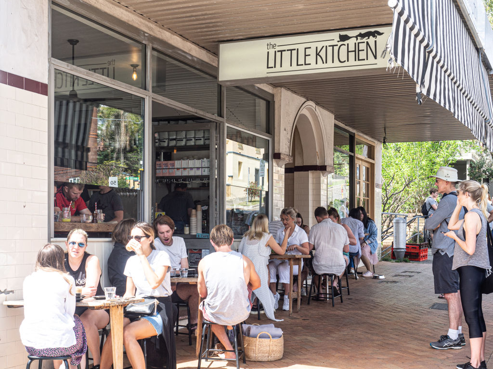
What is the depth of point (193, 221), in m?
8.312
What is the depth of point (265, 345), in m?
5.398
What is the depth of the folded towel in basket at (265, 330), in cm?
550.0
